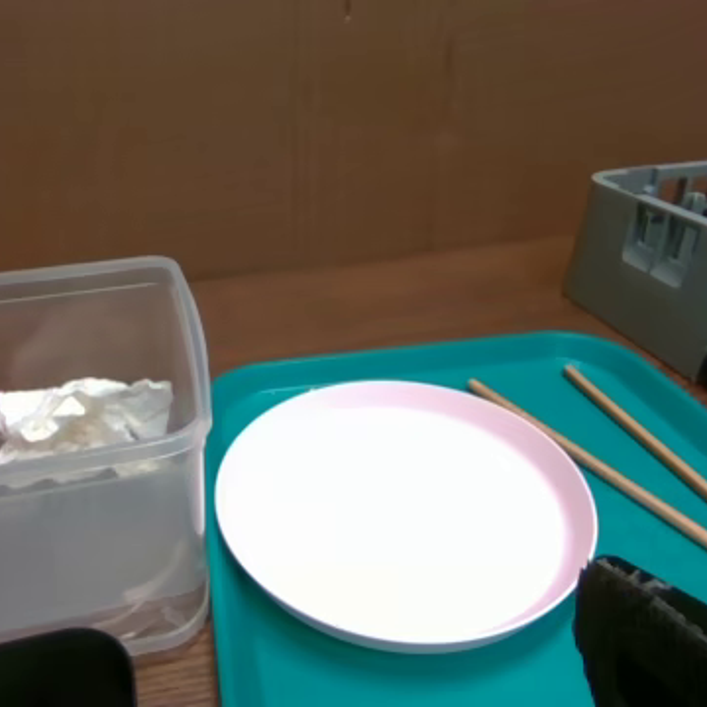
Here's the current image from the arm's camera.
lateral correction for the round white plate located at column 405, row 509 ... right
vertical gripper jog to the teal tray located at column 287, row 666 in wrist frame (centimetres) ... down 16.1
the teal tray located at column 287, row 666 lateral displacement from the jaws (centimetres) ... right 0.6
the teal tray located at column 287, row 666 depth along approach from the jaw tips (centimetres) ... 11.0
